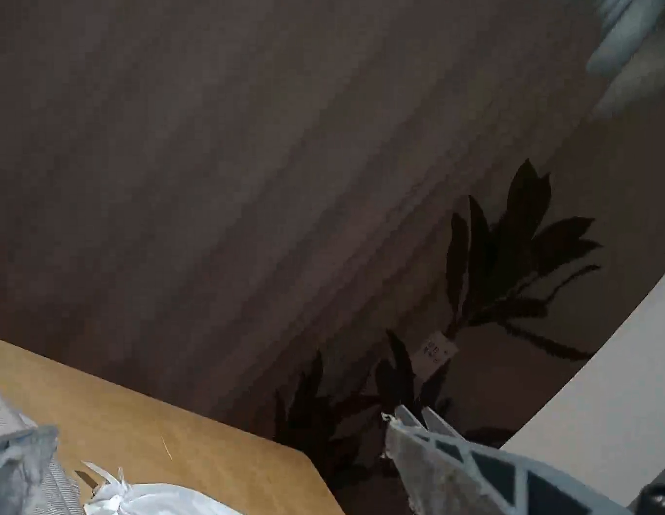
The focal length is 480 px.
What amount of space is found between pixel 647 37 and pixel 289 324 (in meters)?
1.605

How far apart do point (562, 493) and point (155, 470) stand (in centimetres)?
43.5

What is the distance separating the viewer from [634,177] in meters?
1.481

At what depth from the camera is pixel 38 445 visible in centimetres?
8.7

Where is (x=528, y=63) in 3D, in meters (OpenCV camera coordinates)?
(0.549, -0.536, 1.373)

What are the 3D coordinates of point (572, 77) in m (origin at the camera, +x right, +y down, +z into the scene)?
(0.745, -0.553, 1.516)

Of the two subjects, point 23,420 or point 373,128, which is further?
point 373,128

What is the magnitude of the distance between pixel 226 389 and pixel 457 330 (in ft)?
2.157

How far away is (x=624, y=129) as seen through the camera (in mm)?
1570

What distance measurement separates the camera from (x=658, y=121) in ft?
4.998

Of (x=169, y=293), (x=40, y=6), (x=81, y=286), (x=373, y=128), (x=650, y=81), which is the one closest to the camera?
(x=40, y=6)

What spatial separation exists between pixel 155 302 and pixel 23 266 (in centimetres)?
30.7

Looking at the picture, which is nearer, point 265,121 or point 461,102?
point 265,121

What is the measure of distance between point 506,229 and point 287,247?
22.15 inches

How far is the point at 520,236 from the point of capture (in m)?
1.270

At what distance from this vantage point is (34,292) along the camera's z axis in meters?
0.883

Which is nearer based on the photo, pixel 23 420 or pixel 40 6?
pixel 23 420

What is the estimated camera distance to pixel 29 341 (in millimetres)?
925

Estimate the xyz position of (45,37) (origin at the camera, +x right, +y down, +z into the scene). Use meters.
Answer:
(-0.460, -0.376, 0.706)

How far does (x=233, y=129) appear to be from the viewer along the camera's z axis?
3.192 feet

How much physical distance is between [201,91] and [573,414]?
0.879 meters

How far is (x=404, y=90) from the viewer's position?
46.14 inches

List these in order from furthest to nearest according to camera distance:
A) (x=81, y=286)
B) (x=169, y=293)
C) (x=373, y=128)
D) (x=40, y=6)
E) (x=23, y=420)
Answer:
(x=373, y=128), (x=169, y=293), (x=81, y=286), (x=40, y=6), (x=23, y=420)
